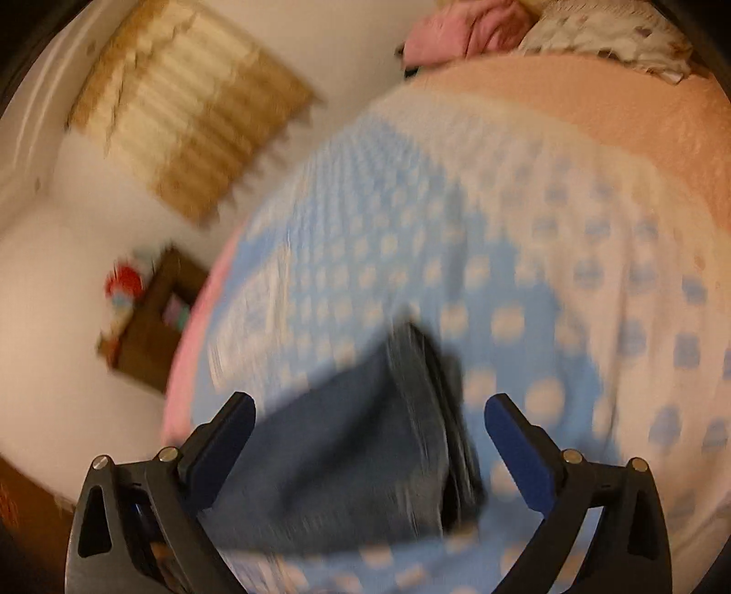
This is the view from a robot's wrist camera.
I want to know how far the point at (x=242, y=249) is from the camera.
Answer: It's about 98.4 cm away.
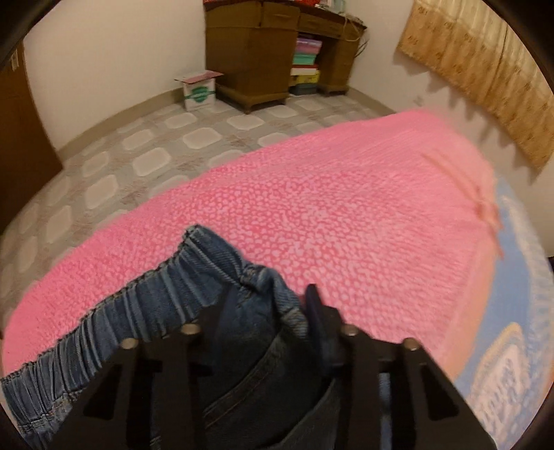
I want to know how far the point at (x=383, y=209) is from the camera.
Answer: It's about 18.8 cm away.
